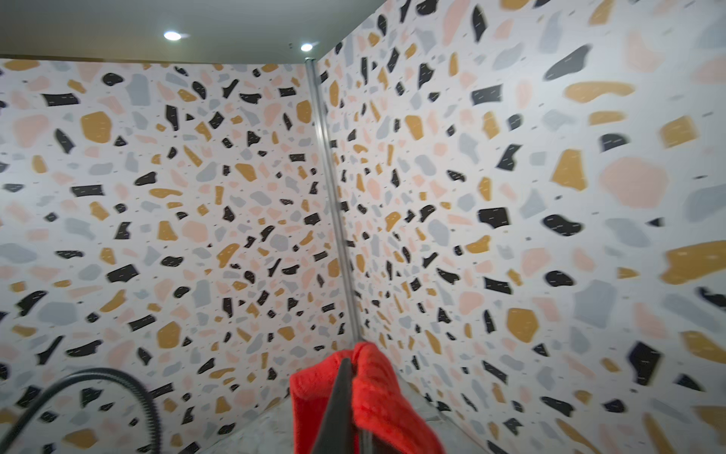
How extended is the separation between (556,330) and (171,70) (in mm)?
974

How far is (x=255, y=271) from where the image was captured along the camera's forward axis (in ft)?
2.552

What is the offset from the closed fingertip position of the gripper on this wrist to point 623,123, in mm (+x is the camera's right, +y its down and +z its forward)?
(316, -162, 206)

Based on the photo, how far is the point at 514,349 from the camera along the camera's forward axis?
0.477 m

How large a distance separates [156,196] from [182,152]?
123 millimetres

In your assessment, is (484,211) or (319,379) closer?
(319,379)

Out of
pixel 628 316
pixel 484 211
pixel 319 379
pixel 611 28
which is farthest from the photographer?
pixel 484 211

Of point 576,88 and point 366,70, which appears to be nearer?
point 576,88

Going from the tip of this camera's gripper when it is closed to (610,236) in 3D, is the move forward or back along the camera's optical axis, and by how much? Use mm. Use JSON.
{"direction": "forward", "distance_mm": 236}

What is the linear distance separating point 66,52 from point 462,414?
1.184m

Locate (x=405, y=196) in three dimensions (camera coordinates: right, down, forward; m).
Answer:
(0.117, -0.062, 0.619)

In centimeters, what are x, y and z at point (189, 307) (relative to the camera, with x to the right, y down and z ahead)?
(-45.8, 21.3, 69.2)

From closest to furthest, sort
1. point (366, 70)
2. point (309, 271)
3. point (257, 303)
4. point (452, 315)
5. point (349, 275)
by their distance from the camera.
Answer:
point (452, 315)
point (366, 70)
point (257, 303)
point (309, 271)
point (349, 275)

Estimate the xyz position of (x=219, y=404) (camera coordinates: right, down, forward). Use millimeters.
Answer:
(-407, 496, 745)

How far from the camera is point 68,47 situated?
530 mm

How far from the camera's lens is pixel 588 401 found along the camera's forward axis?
0.394 m

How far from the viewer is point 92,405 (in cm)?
59.7

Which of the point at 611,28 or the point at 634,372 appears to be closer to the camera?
the point at 611,28

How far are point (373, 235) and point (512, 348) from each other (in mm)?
420

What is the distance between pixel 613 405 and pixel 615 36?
1.506 ft

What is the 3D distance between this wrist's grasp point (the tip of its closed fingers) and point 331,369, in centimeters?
1.1

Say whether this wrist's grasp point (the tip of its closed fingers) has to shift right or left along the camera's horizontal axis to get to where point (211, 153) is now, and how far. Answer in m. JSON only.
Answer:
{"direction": "left", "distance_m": 0.400}

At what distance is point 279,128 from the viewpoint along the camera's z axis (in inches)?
30.56

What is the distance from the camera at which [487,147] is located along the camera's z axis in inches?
17.14

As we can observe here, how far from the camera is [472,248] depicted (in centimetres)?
50.5

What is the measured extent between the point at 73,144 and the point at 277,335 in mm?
681

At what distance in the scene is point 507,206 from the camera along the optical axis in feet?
1.413
